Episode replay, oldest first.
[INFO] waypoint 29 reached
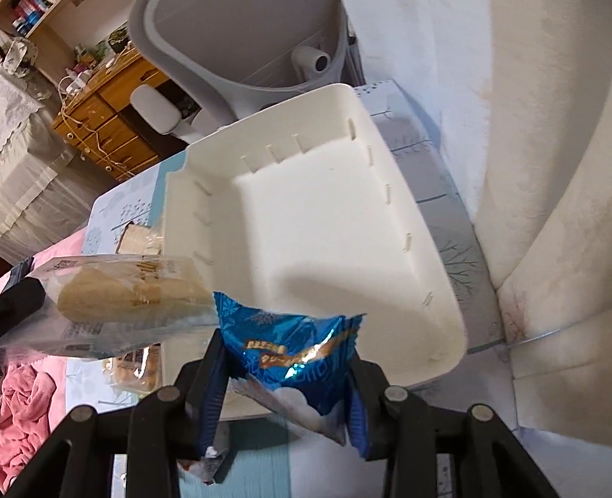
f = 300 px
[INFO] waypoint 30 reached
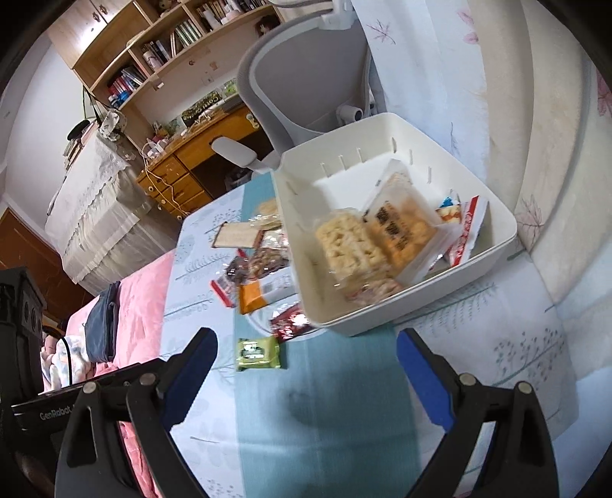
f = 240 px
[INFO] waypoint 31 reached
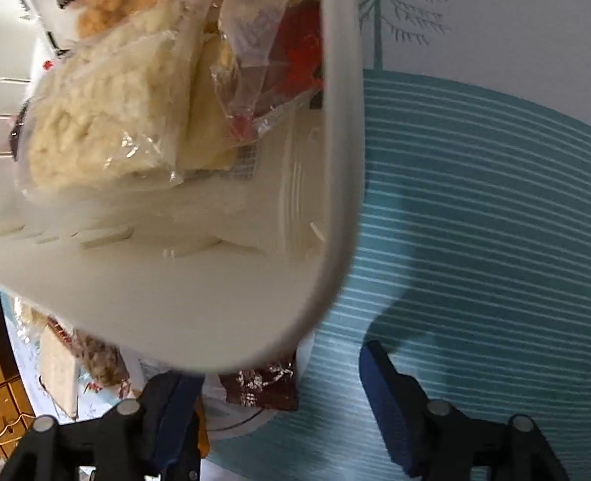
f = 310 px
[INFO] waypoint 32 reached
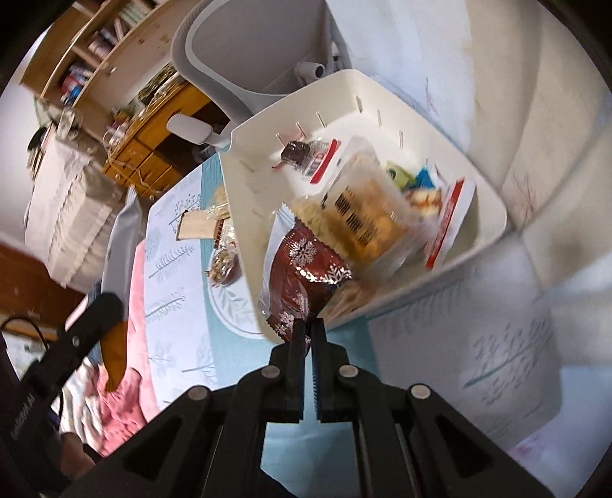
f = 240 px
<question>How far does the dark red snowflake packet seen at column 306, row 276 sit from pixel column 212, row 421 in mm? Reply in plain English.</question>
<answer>I'd say 75 millimetres.</answer>
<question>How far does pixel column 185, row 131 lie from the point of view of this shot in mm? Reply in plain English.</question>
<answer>The camera is 508 millimetres from pixel column 185, row 131.</answer>
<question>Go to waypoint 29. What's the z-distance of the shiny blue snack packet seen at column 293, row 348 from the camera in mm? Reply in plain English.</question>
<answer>The shiny blue snack packet seen at column 293, row 348 sits about 96 millimetres away.</answer>
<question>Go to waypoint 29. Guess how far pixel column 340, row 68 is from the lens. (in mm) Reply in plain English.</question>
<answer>Roughly 537 millimetres.</answer>
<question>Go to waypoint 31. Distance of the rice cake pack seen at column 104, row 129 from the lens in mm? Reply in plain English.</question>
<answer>Estimated at 72 millimetres.</answer>
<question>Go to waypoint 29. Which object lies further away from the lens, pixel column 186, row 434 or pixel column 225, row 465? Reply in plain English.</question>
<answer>pixel column 225, row 465</answer>
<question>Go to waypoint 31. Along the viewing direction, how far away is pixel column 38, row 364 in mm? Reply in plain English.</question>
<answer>It's 238 millimetres away.</answer>
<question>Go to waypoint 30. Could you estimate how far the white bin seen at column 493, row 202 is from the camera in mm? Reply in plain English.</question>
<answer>The camera is 193 millimetres from the white bin seen at column 493, row 202.</answer>
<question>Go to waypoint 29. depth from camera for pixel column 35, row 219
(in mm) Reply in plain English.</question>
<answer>I'd estimate 1256 millimetres.</answer>
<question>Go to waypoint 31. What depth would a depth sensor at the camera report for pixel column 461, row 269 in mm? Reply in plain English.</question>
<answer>I'd estimate 104 millimetres.</answer>
